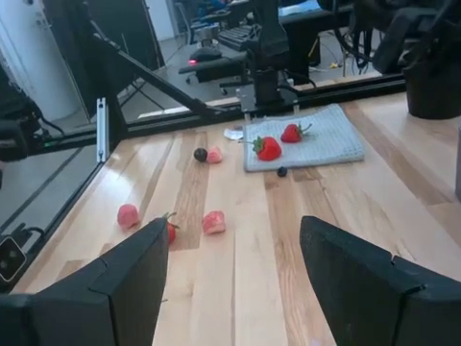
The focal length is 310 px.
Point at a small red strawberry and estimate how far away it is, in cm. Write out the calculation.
Pixel: (267, 148)
Opposite edges: (254, 148), (280, 148)
Size in the image = 280 − 254 = 26 px
True size ≈ 4.2 cm
Distance from the camera = focal length × true size / size in the image = 310 × 4.2 / 26 = 50.1 cm
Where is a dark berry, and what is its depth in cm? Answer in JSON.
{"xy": [201, 153], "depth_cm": 55.8}
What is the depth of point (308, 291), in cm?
29.3
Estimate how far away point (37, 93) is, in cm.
369.6
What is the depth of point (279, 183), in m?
0.458
